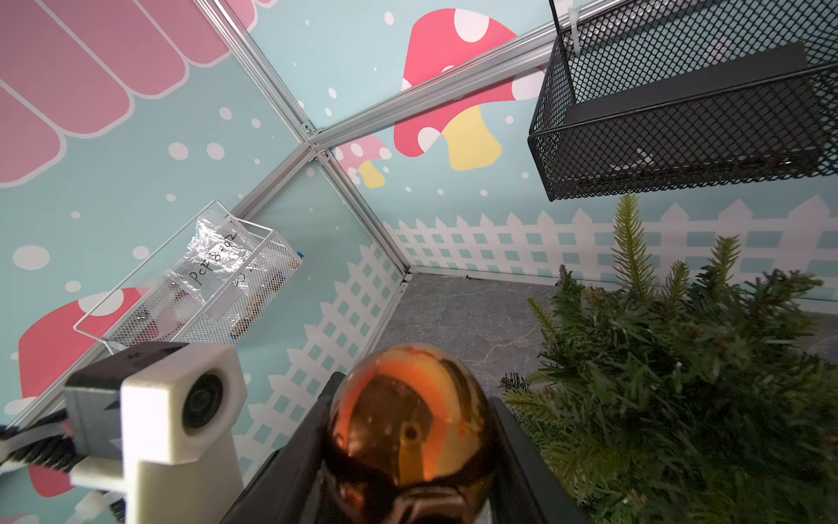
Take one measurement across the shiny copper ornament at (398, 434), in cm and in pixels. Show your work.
Real span ~ 4.3 cm
Opposite edges: (328, 434), (496, 434)
Span in pixels = 496 - 328 = 168 px
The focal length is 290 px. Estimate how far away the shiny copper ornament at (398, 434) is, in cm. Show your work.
Depth = focal length * real span / span in pixels = 290 * 4.3 / 168 = 7.4 cm
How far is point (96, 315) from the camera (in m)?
0.433
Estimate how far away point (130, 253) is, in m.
0.462
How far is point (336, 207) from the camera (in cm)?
74.5
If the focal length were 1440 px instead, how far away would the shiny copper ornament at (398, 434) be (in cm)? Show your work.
Depth = focal length * real span / span in pixels = 1440 * 4.3 / 168 = 36.9 cm
